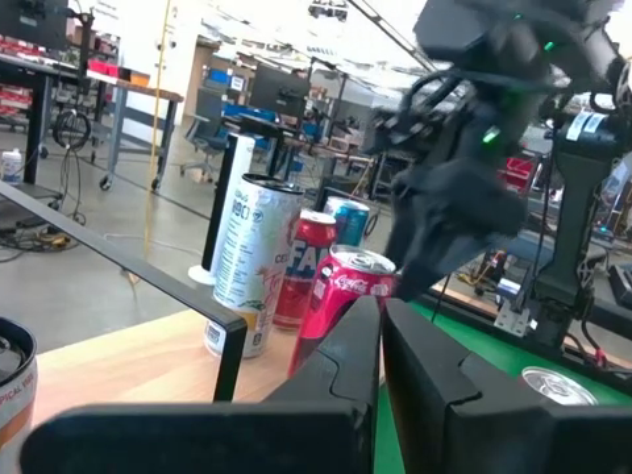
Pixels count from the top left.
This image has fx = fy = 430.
(1) Give me the range from the camera to the spot at pixel x=433, y=350.
Solution: 73 mm
(2) Which is closer to where the photo was taken from, the spot at pixel x=312, y=63 or the spot at pixel x=275, y=99?
Solution: the spot at pixel x=275, y=99
(3) Find the distance between the spot at pixel x=441, y=256 and the camera.
Solution: 286 mm
